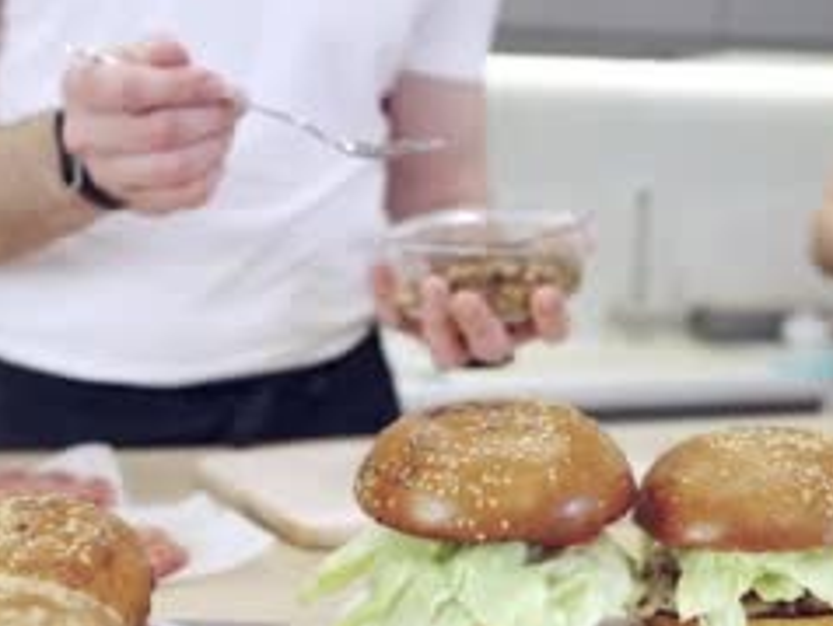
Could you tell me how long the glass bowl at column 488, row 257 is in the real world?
11.1 cm
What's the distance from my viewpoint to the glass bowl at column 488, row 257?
88.4 cm
